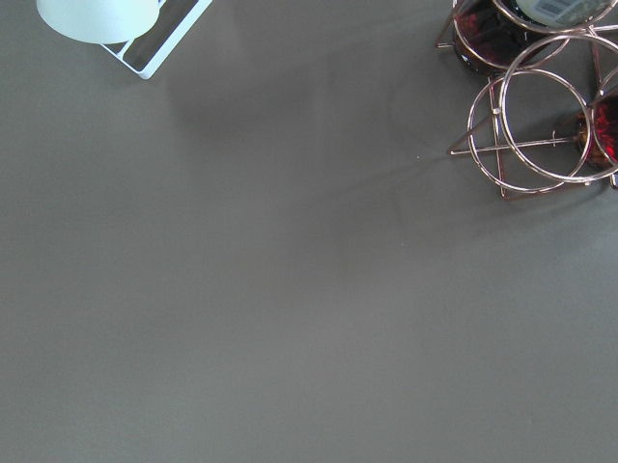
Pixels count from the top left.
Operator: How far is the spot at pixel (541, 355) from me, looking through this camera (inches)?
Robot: 14.4 inches
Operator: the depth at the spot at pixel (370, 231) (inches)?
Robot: 14.8 inches
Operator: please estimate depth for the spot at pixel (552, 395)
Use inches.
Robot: 14.3 inches
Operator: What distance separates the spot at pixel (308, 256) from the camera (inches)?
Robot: 14.8 inches
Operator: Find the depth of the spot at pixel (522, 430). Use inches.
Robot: 14.3 inches
